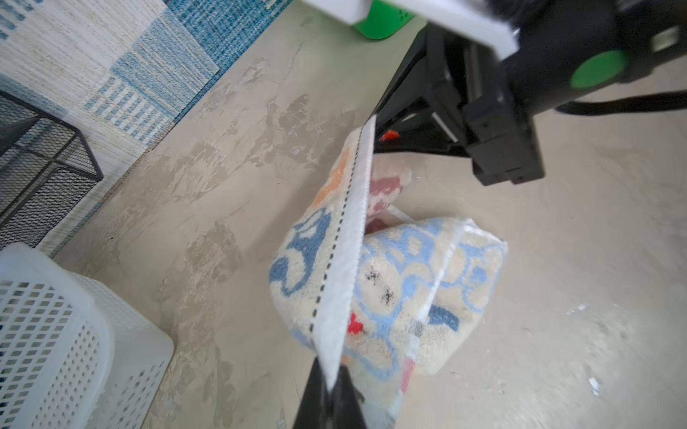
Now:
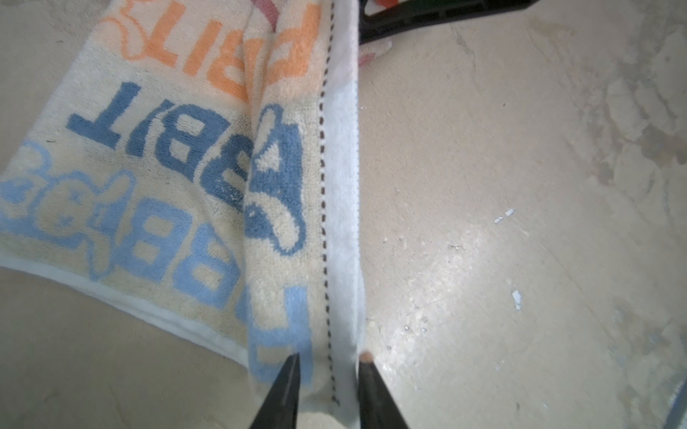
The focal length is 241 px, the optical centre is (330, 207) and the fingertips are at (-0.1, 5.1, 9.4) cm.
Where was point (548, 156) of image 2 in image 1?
[623, 262]
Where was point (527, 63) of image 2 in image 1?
[595, 183]
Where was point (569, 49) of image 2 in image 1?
[642, 170]
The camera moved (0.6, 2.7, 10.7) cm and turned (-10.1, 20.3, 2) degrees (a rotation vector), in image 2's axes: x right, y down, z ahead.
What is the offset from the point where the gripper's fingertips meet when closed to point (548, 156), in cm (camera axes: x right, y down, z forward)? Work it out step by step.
In image 1: (623, 262)
Lens distortion: small
Corrected for the turn = (623, 262) rotated by (10.1, -20.3, -2) degrees = (468, 204)
Shift in x = 468 - 548 = -80 px
Pixels from centre = 468 - 330 = 138 px
Depth = (focal length · move right - pixels from centre · move ahead) / shift = (241 · 0.6 - 138 · 10.7) / (-80) = (144.6 - 1476.6) / (-80) = -1332 / (-80) = 16.6 cm
Right of the camera ≈ 15.1 cm
Down from the camera ≈ -3.3 cm
Offset = (right, down, depth) - fingertips = (15.1, -3.3, 16.6) - (-0.1, 5.1, 9.4) = (15.2, -8.4, 7.2) cm
Is that point where the fingertips would close? no
